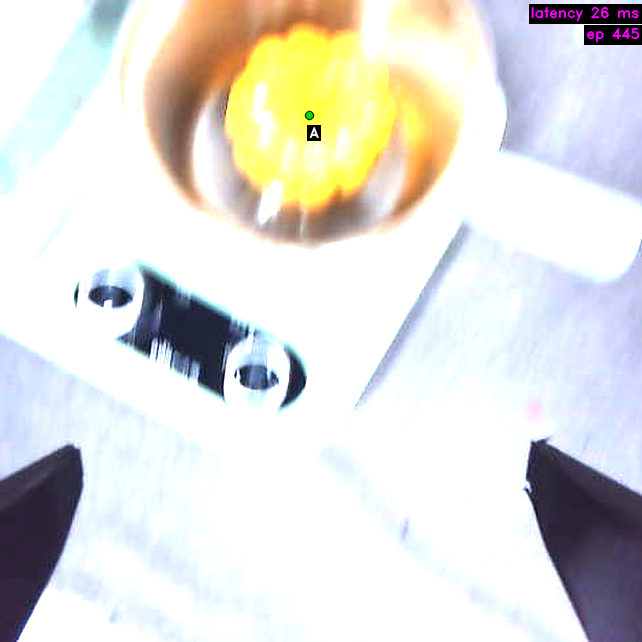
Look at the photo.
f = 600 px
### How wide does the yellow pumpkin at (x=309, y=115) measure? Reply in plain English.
The width of the yellow pumpkin at (x=309, y=115) is 0.075 m.

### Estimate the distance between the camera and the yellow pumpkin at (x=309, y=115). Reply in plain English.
The distance from the camera to the yellow pumpkin at (x=309, y=115) is 0.281 m.

